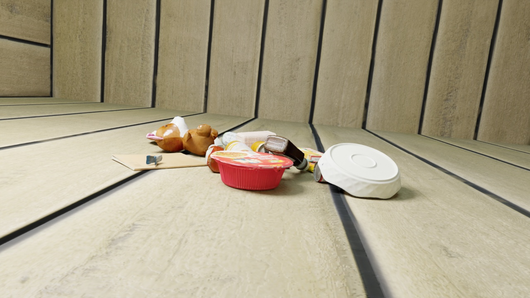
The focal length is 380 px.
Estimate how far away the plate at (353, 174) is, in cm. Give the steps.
Edge pixels: (323, 154), (400, 188)
True span ≈ 20.6 cm
Apparent span = √((400 - 323)² + (188 - 154)²) = 84 px
Distance = focal length · true span / apparent span = 380 · 20.6 / 84 = 93.2 cm
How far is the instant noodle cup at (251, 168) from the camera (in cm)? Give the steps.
Edge pixels: (210, 157), (292, 161)
True span ≈ 19.1 cm
Apparent span = √((292 - 210)² + (161 - 157)²) = 82 px
Distance = focal length · true span / apparent span = 380 · 19.1 / 82 = 88.5 cm
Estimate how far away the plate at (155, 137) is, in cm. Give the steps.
Edge pixels: (146, 135), (220, 141)
True span ≈ 26.5 cm
Apparent span = √((220 - 146)² + (141 - 135)²) = 74 px
Distance = focal length · true span / apparent span = 380 · 26.5 / 74 = 136.1 cm
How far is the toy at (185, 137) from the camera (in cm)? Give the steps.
Edge pixels: (146, 134), (206, 151)
True span ≈ 19.5 cm
Apparent span = √((206 - 146)² + (151 - 134)²) = 62 px
Distance = focal length · true span / apparent span = 380 · 19.5 / 62 = 119.5 cm
